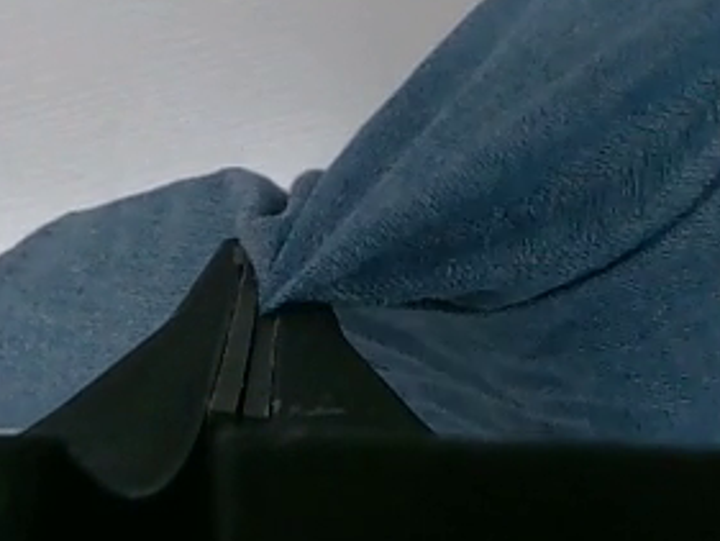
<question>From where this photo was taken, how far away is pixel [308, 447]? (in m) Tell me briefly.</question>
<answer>Along the camera's viewing axis, pixel [308, 447] is 0.037 m out.</answer>
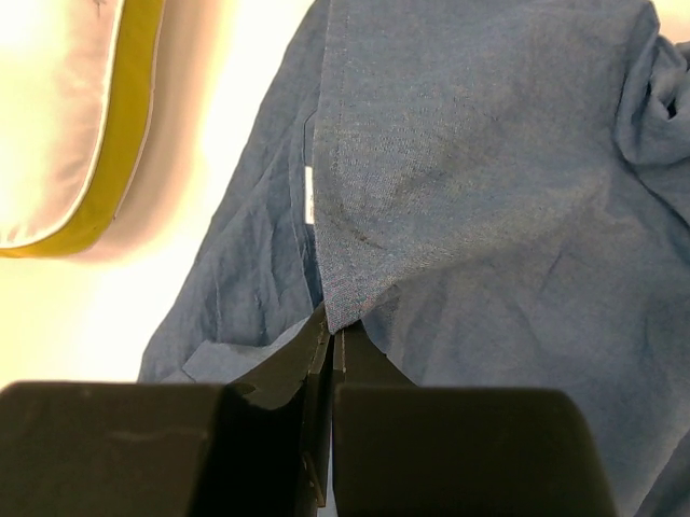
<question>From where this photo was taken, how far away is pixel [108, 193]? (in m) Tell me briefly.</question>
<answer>Along the camera's viewing axis, pixel [108, 193] is 0.264 m out.</answer>
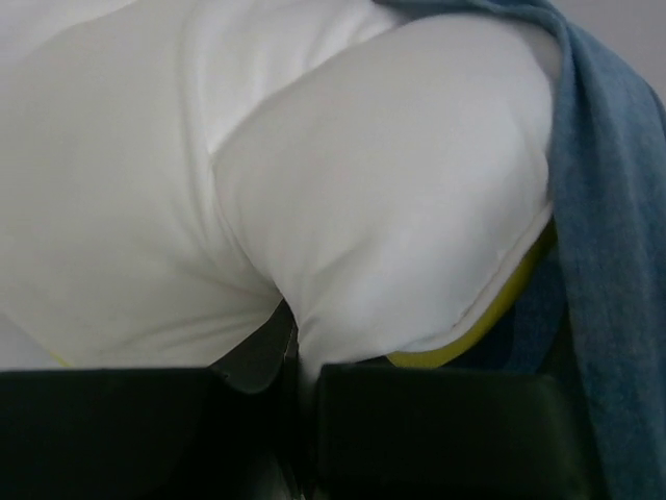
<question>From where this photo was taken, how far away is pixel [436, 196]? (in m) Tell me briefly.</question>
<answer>Along the camera's viewing axis, pixel [436, 196] is 0.098 m out.</answer>
